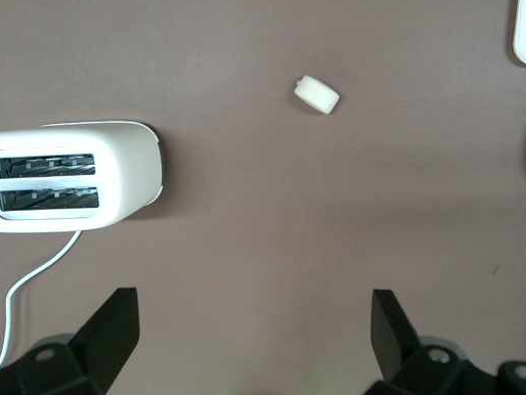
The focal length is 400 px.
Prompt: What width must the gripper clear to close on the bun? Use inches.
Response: 1.6 in.

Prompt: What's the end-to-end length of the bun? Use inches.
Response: 2.6 in.

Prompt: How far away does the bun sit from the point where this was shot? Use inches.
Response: 22.8 in.

